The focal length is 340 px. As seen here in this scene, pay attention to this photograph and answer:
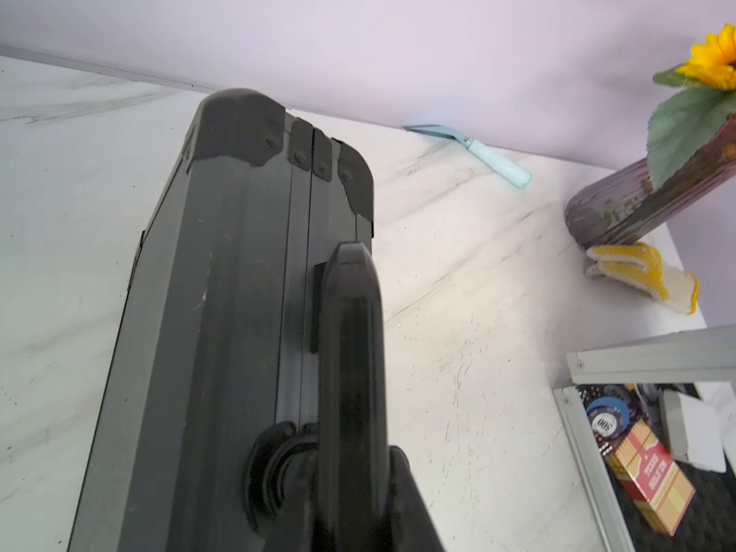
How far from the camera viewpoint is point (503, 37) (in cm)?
41.5

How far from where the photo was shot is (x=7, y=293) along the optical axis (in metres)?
0.292

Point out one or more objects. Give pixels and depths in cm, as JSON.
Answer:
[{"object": "yellow glove", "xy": [638, 274], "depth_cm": 49.7}]

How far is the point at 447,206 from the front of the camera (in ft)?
1.586

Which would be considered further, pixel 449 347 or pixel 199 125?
pixel 449 347

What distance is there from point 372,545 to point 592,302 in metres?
0.542

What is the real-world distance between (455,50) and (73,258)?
47.7 cm

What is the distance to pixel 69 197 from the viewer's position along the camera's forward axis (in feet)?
1.105

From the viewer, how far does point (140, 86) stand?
40.3 centimetres

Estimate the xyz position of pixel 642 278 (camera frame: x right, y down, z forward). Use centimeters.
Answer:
(39.7, 0.4, 50.0)

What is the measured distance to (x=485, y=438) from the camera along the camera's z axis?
14.72 inches

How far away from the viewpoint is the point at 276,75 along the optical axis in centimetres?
43.9

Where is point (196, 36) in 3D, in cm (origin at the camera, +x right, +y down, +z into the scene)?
(-20.4, -26.6, 39.5)

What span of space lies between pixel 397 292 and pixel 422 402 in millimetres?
119

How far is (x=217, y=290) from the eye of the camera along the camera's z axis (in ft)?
0.379

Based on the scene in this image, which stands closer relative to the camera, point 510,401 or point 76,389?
point 76,389

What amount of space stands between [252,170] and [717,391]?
0.694 metres

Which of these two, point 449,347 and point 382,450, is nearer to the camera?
point 382,450
